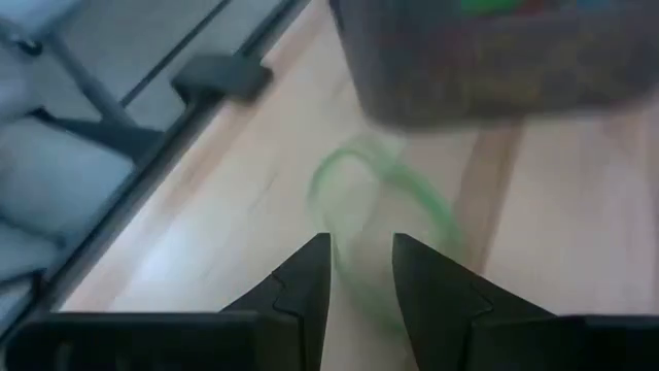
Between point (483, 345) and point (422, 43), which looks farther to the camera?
point (422, 43)

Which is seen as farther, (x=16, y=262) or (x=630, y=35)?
(x=16, y=262)

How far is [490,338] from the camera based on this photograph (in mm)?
53

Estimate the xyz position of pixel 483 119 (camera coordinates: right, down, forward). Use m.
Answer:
(0.061, -0.027, 0.133)

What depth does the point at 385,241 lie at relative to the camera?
11.5 centimetres

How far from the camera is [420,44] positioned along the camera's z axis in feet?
0.353

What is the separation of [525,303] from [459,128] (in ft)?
0.281

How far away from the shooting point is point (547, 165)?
0.118m

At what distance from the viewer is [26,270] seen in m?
0.138

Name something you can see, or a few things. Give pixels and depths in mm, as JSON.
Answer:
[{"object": "bin", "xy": [494, 62], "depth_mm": 112}]

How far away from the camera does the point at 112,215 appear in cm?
14.6

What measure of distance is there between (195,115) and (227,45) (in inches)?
2.01

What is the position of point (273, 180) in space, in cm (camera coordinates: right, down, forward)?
(-2.4, -0.3, 13.8)

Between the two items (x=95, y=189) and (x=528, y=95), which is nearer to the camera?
(x=528, y=95)

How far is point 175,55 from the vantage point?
7.77 inches

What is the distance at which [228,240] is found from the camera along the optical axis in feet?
0.420

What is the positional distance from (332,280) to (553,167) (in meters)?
0.087
